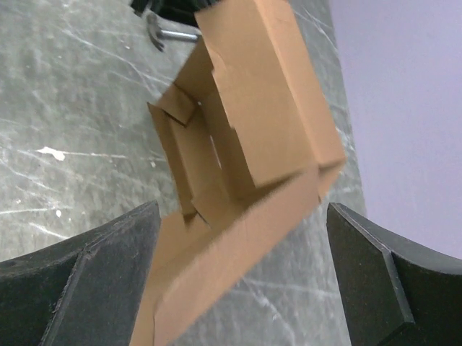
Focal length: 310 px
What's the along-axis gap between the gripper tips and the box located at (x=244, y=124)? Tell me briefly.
Around 13.4cm to go.
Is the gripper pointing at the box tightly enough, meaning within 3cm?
no
